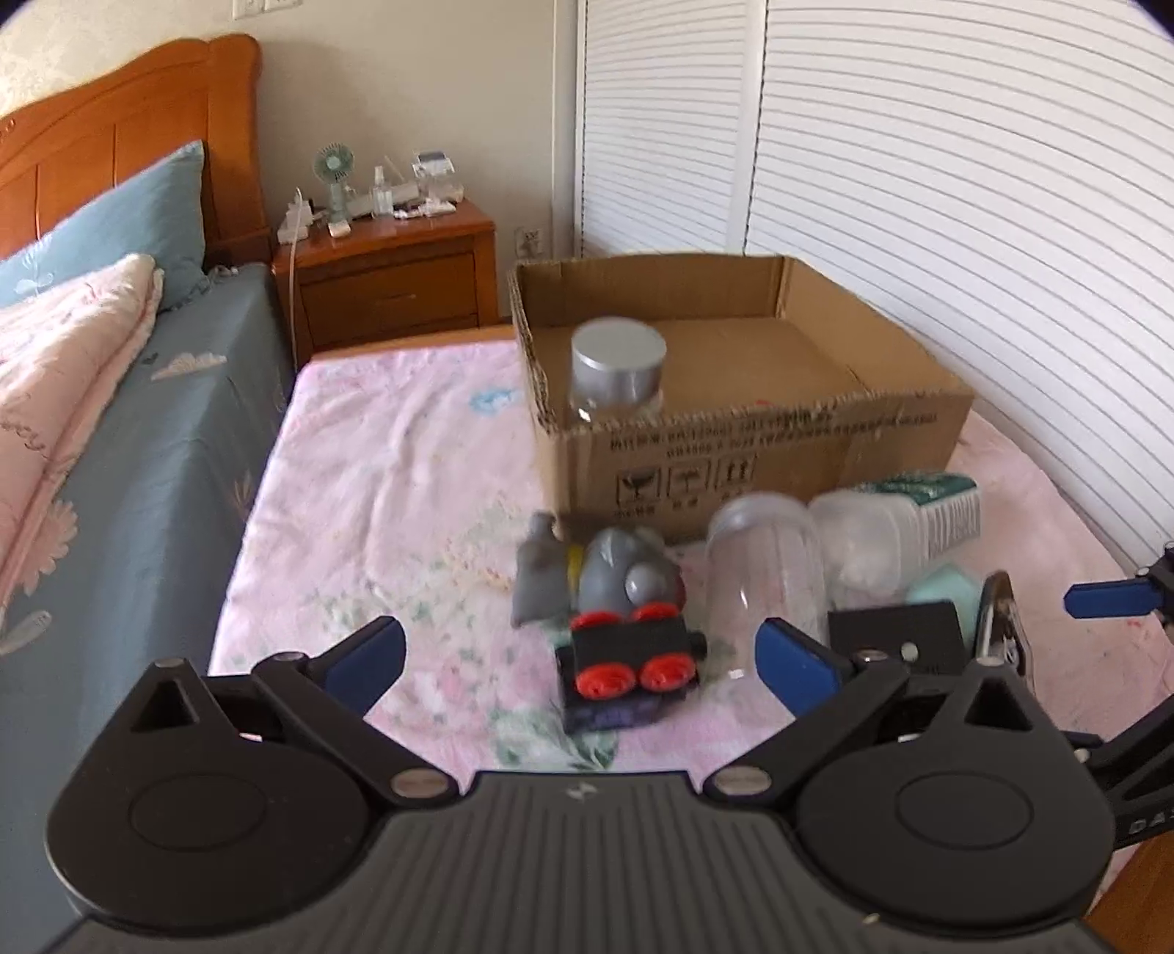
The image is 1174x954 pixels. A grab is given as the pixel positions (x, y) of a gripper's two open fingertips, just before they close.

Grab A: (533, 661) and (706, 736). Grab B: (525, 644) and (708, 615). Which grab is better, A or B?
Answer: A

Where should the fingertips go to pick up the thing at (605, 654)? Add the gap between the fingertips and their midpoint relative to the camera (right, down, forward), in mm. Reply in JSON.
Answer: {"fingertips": [[538, 702], [708, 662]], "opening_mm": 69, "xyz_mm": [17, 73, 202]}

